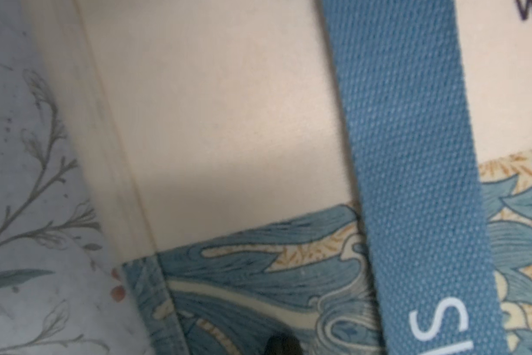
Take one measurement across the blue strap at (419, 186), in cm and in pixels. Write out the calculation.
Real size ≈ 3.7 cm
Edges: (360, 197), (478, 176)
Size in pixels = √((478 − 360)² + (197 − 176)²) = 120 px
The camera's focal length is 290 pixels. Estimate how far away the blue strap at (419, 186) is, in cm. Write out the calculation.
Distance from the camera = focal length × real size / size in pixels = 290 × 3.7 / 120 = 8.9 cm
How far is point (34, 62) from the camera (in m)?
0.093
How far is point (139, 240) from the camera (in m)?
0.101
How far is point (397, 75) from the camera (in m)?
0.087
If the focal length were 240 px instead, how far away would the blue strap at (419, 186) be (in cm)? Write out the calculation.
Distance from the camera = focal length × real size / size in pixels = 240 × 3.7 / 120 = 7.4 cm
